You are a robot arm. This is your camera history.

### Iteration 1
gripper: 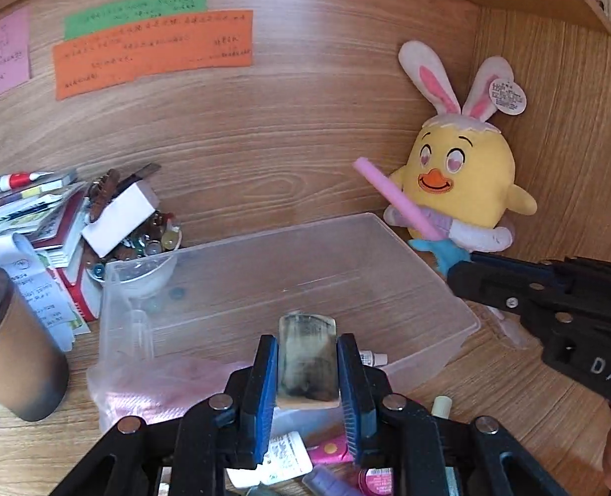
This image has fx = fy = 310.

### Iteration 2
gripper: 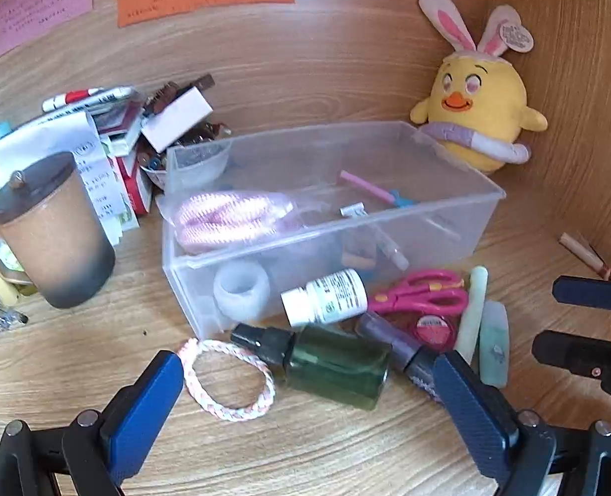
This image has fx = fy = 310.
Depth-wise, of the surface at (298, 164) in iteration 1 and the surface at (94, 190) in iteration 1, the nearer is the surface at (94, 190) in iteration 1.
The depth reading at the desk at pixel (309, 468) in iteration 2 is 0.138 m.
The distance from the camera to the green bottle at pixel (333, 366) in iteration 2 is 0.148 m.
